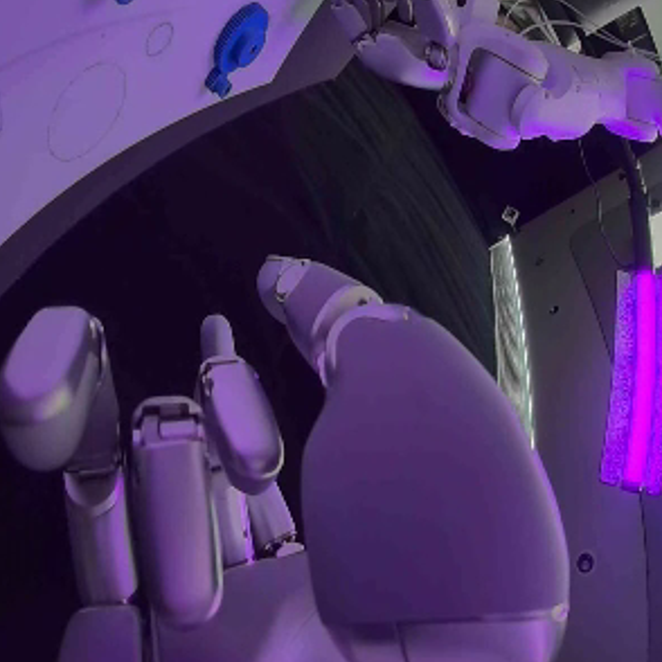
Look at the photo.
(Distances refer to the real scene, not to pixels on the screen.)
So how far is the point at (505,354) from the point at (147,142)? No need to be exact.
2.98 m

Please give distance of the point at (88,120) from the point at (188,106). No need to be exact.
0.13 m

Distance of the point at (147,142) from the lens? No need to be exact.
0.27 m

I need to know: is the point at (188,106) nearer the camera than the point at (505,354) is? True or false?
true

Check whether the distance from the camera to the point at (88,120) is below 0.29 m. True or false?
true

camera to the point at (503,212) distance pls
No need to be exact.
3.22 m

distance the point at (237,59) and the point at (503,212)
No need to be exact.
3.77 m

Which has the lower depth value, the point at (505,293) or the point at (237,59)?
the point at (237,59)

